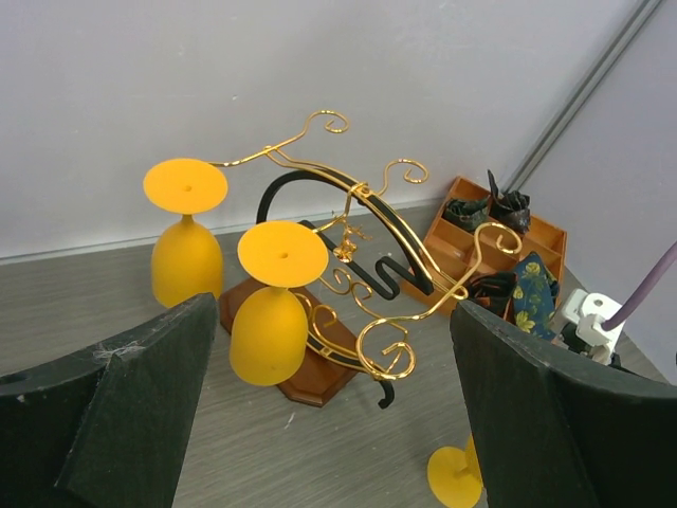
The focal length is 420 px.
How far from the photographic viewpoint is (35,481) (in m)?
0.064

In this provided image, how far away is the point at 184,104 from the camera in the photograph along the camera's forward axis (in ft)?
1.729

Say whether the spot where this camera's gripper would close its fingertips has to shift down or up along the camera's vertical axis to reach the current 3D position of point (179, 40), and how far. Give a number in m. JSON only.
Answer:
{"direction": "up", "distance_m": 0.262}

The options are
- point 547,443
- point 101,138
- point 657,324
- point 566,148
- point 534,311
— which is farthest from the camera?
point 566,148

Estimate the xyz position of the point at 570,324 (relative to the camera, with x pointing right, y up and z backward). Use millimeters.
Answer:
(191, -57, -338)

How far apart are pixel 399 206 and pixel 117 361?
2.670 feet

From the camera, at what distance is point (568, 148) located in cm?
89.5

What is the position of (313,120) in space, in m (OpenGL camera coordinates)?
(-0.038, 0.206, -0.632)

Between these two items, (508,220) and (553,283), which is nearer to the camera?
(553,283)

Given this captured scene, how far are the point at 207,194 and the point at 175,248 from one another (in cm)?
8.1

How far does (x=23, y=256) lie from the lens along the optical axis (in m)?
0.579

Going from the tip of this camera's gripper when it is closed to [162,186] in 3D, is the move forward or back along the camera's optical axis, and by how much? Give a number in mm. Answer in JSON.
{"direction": "forward", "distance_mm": 233}

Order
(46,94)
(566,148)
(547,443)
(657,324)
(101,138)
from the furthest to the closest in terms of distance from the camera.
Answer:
(566,148) → (657,324) → (101,138) → (46,94) → (547,443)

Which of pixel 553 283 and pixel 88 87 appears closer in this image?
pixel 88 87

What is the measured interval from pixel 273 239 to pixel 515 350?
282 millimetres

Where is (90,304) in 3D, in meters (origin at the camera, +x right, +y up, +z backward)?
(-0.337, -0.066, -0.558)

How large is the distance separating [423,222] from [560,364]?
787 mm

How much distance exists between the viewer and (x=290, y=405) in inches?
21.23

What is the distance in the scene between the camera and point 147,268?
24.33 inches

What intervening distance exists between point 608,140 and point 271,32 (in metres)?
0.700

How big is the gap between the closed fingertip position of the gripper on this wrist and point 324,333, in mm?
468

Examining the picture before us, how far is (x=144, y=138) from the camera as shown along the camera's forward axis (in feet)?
1.767

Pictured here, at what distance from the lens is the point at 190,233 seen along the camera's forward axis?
0.432 metres

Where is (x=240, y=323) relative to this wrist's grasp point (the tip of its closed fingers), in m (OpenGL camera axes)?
(-0.094, -0.050, -0.258)

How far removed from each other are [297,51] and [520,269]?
1.643ft

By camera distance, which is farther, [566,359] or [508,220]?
[508,220]

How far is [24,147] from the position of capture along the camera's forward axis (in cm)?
48.4
